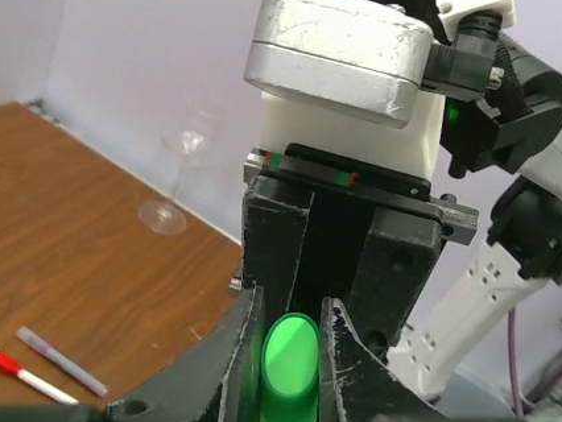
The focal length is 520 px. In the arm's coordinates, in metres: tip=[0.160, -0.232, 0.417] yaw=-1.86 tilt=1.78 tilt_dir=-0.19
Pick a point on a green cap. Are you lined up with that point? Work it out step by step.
Green cap: at (290, 347)
Where the gripper would land, going straight down: (292, 304)
Error right in the picture: about -0.004 m
Error up in the picture: about -0.025 m
Picture right, in the arm's axes = (cos(yaw), sin(yaw)) = (cos(-1.86), sin(-1.86)) = (-0.285, -0.958)
Picture up, in the arm's axes = (-sin(yaw), cos(yaw)) = (0.958, -0.285)
Move = error right * picture right + error up * picture up = -0.004 * (-0.285, -0.958) + (-0.025) * (0.958, -0.285) = (-0.023, 0.011) m
Goal = tip + move = (0.160, -0.232) + (-0.023, 0.011) = (0.137, -0.221) m
Distance to move = sqrt((-0.023)^2 + 0.011^2) = 0.025 m
Lined up (within 0.02 m)? 0.025 >= 0.02, so no
